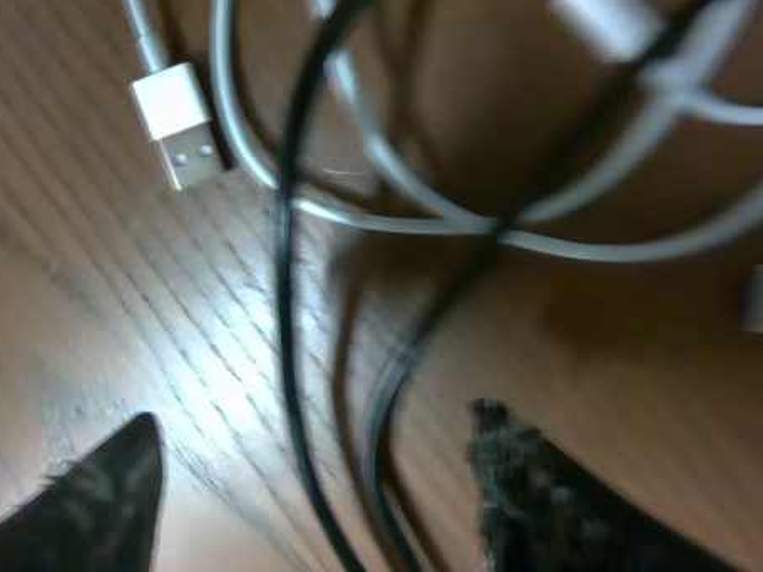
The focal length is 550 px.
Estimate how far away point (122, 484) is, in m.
0.08
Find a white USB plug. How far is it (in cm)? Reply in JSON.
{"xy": [166, 94], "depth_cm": 12.4}
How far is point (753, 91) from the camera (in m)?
0.09
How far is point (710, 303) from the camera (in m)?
0.10
